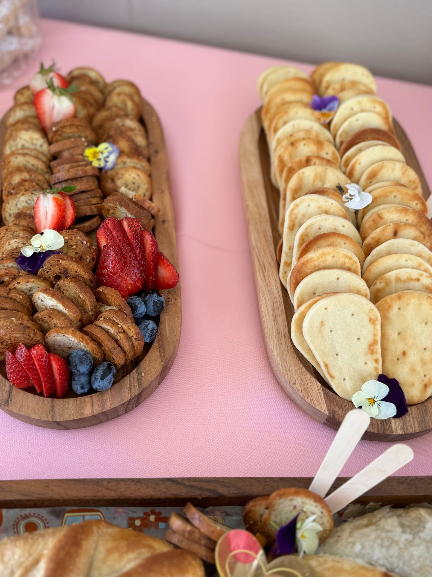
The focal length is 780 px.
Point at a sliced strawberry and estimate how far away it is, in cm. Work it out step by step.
Location: (123, 250)
Opposite edges: (105, 219), (140, 290)
Span in the image = sqrt((140 - 105)**2 + (290 - 219)**2) = 79 px
Real span ~ 5.4 cm
Depth = focal length * real span / span in the image = 780 * 5.4 / 79 = 53.3 cm
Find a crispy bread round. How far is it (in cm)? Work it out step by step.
Location: (329, 285)
Opposite edges: (294, 292), (363, 281)
Span in the image = sqrt((363 - 294)**2 + (292 - 281)**2) = 70 px
Real span ~ 4.6 cm
Depth = focal length * real span / span in the image = 780 * 4.6 / 70 = 51.3 cm
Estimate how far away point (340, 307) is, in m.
0.495
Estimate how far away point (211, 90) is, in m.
0.749
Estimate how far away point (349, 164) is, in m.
0.589
